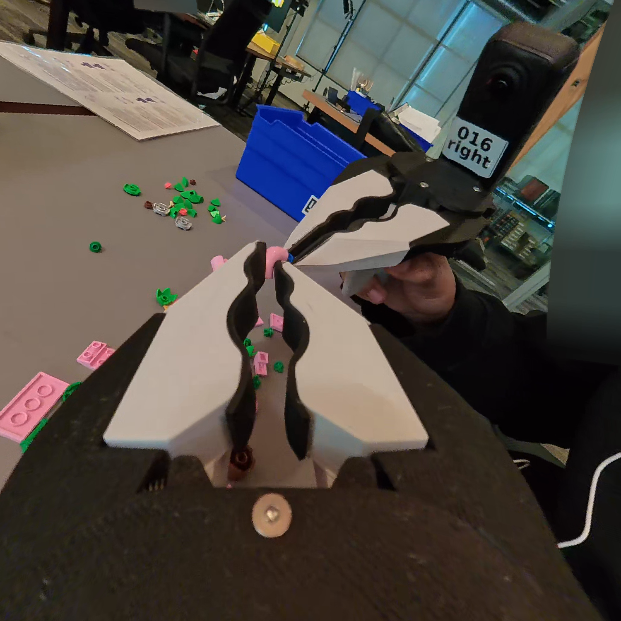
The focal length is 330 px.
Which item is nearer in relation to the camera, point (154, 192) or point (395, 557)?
point (395, 557)

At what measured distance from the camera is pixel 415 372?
0.274 ft

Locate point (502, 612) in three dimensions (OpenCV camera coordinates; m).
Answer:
(0.023, 0.037, 0.047)

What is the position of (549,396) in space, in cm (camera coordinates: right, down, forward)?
(22.3, 7.9, 34.6)

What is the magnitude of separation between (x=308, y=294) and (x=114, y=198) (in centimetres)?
27.6

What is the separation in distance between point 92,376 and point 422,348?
302 millimetres

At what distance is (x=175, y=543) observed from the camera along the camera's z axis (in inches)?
1.88

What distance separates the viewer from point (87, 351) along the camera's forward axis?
177mm

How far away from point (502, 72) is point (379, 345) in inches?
7.52

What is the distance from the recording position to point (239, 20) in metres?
1.727

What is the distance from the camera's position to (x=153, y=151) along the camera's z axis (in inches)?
15.48

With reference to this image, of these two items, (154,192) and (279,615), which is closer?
(279,615)

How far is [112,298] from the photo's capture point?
21.5cm

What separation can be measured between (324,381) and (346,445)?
0.57 inches

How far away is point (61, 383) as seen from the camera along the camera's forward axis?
160 millimetres

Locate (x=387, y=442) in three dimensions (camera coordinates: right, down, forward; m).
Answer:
(0.014, 0.025, 0.068)

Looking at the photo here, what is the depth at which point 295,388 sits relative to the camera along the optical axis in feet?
0.256

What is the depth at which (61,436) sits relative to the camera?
0.203 ft

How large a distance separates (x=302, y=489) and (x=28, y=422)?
0.508ft

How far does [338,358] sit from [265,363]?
0.546 ft
